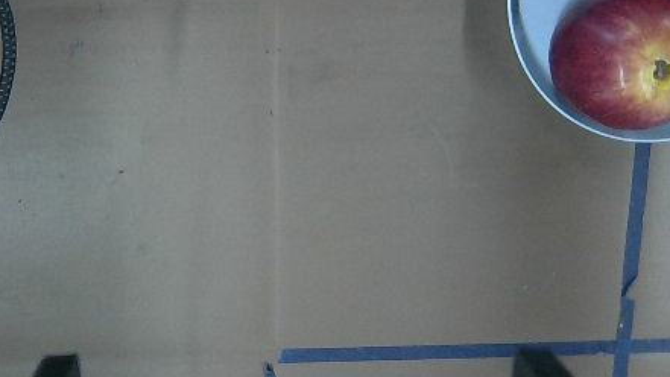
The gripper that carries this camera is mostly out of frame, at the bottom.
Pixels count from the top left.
Q: What distance is the apple @ (634, 52) from the camera at? Answer in millimeters.
A: 365 mm
Q: Compute the x-y correction (end-effector frame, no approach) needed to point the gripper at the apple @ (634, 52). Answer in millimeters.
A: 190 mm to the right and 69 mm up
